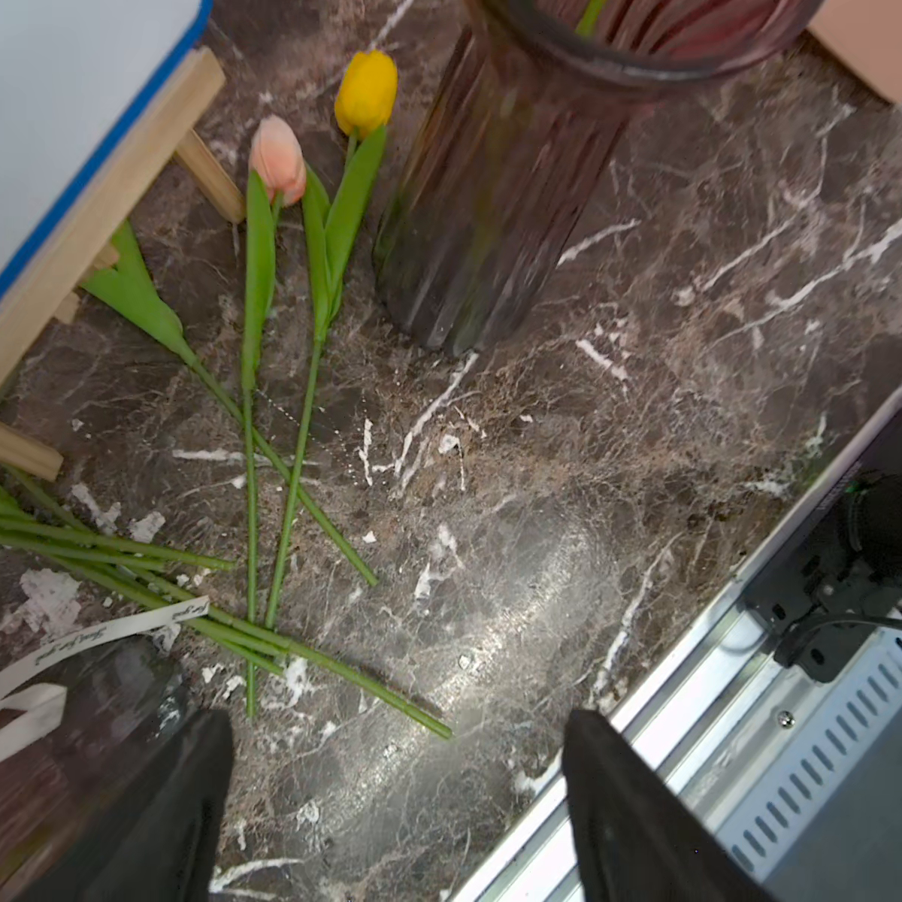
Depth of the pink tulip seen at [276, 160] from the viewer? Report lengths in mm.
290 millimetres.
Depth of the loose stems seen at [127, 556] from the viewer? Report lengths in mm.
292 millimetres.
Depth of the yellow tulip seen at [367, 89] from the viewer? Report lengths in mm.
303 millimetres.
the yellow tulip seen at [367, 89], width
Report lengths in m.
0.034 metres.
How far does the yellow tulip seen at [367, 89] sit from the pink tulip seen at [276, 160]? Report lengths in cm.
7.1 centimetres.
